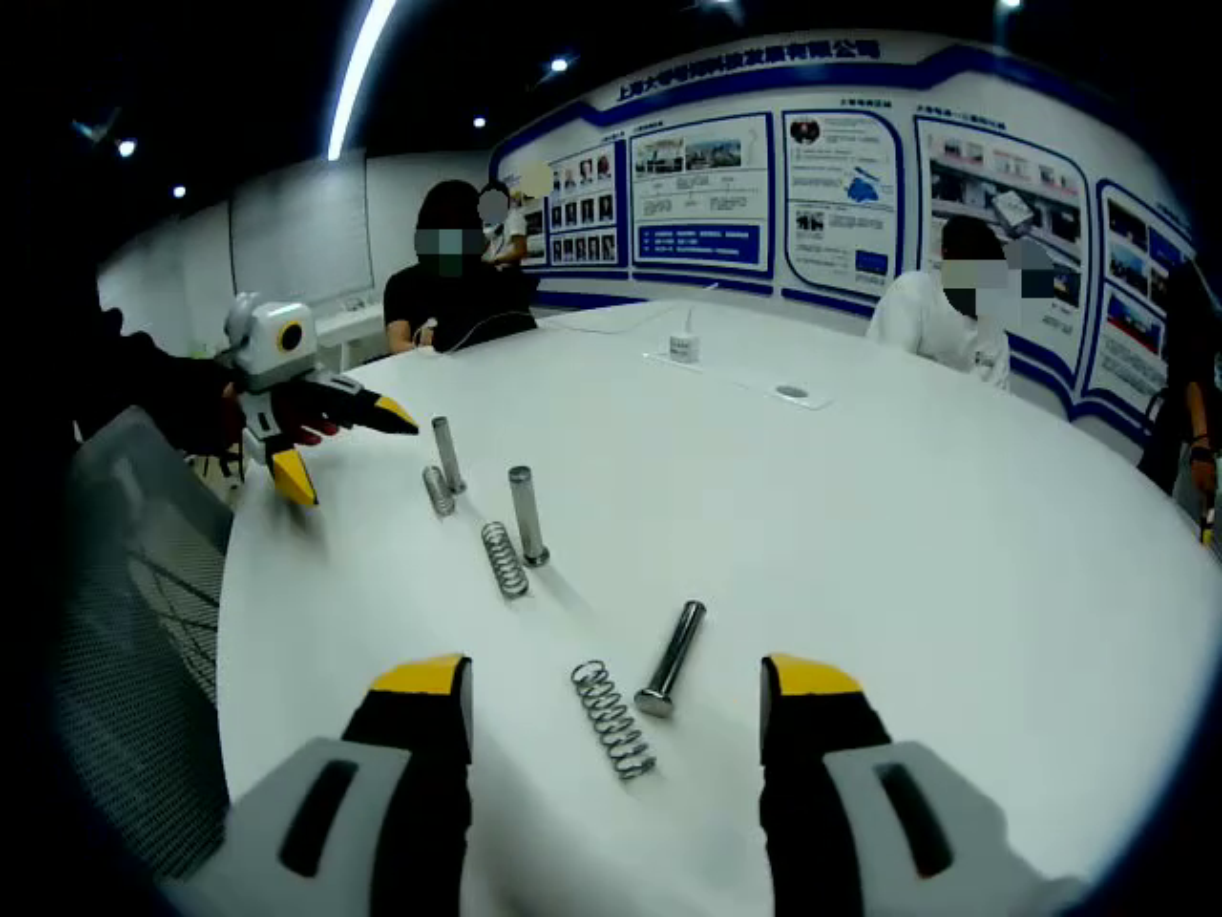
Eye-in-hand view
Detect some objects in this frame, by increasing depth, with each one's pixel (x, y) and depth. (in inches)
- metal spring: [615, 730]; 5.2 in
- metal pin: [653, 700]; 5.3 in
- metal pin: [520, 478]; 7.5 in
- metal spring: [508, 572]; 8.0 in
- metal pin: [440, 425]; 10.0 in
- metal spring: [438, 490]; 10.6 in
- white bottle: [684, 346]; 20.7 in

